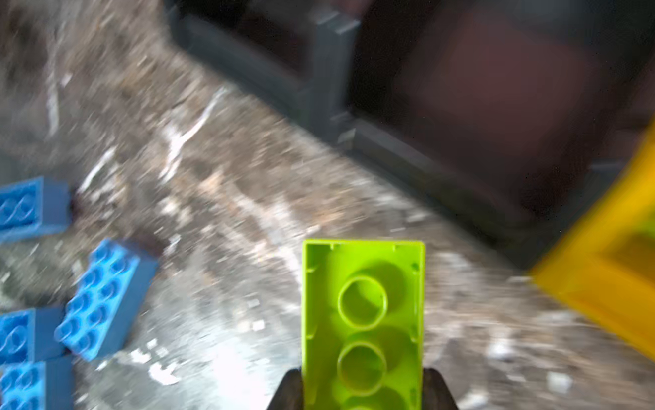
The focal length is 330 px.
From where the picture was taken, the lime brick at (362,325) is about 3 in away.
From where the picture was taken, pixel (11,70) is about 12 in away.
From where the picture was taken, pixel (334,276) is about 4 in away.
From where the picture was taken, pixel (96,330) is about 9 in away.
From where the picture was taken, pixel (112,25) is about 11 in away.
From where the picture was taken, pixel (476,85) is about 7 in away.
